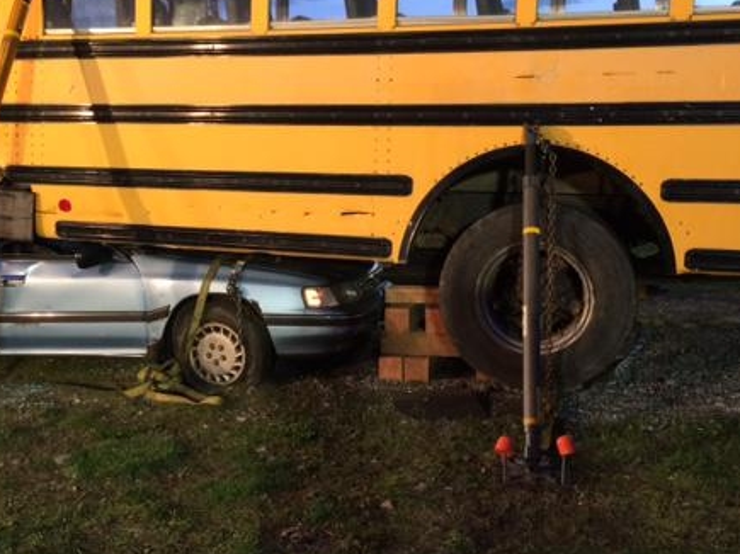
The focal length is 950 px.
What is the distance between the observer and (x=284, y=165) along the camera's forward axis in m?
5.15

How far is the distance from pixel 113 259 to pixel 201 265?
609 mm

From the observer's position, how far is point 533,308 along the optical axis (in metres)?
4.32

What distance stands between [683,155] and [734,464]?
4.79ft

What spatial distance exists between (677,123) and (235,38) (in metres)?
2.31

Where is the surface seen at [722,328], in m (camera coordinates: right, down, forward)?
(2.60, 0.38, 7.27)

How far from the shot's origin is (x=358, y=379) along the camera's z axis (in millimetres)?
5965

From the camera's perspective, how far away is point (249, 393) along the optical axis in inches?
222

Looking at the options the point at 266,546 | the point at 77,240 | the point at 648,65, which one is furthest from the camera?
the point at 77,240

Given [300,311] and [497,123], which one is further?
[300,311]

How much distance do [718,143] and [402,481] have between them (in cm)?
219

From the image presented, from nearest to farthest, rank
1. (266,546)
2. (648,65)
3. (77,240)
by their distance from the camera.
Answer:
(266,546), (648,65), (77,240)

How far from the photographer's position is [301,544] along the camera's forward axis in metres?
3.76

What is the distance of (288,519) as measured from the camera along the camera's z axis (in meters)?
3.98

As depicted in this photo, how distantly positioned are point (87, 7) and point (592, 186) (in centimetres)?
307

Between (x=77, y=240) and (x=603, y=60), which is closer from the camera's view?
(x=603, y=60)

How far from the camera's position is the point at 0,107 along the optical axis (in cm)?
551

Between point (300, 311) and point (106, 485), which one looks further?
point (300, 311)

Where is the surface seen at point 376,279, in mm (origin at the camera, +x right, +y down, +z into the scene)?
(43, 17, 6425)

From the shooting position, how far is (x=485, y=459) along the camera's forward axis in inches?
180

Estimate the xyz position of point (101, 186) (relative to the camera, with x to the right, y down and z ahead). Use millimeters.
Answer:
(-1564, -530, 5460)

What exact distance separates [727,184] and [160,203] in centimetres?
298

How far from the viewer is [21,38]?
5.43m
